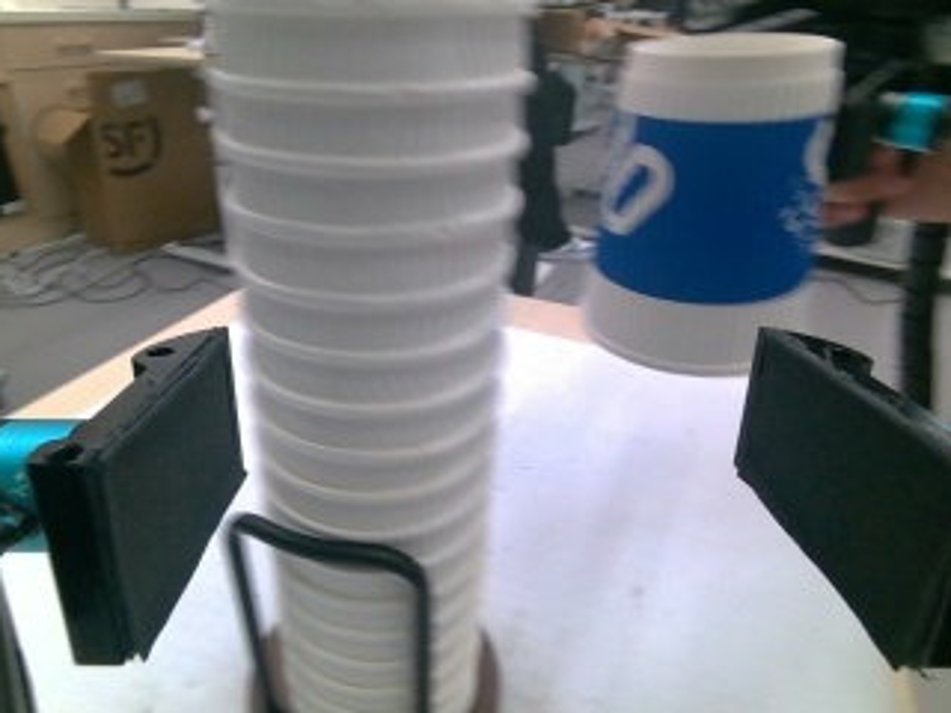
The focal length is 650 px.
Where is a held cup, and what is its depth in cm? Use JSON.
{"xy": [711, 209], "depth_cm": 18.2}
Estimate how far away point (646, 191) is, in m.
0.192
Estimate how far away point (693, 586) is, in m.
0.338
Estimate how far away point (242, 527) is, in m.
0.200
